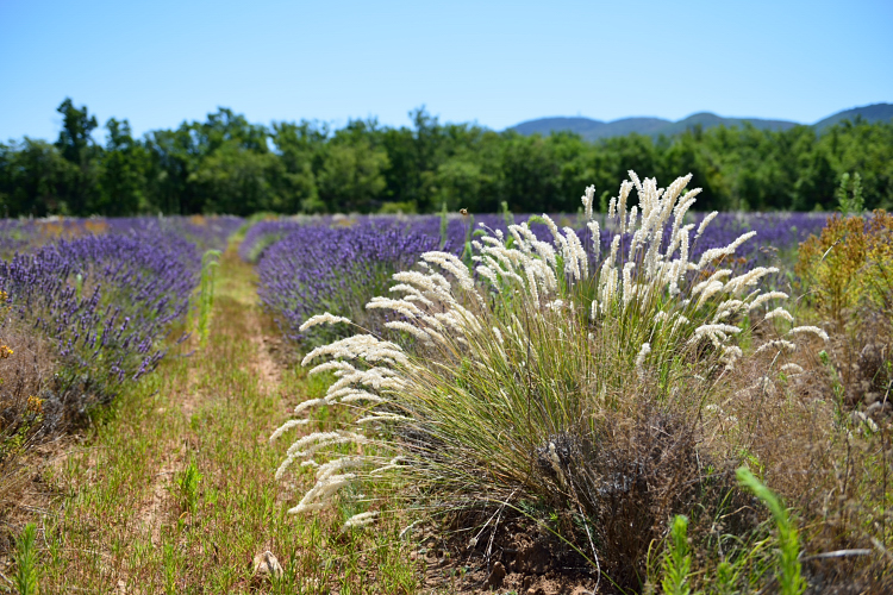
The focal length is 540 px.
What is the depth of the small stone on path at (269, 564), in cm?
203.5
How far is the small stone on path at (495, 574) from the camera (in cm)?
195.1
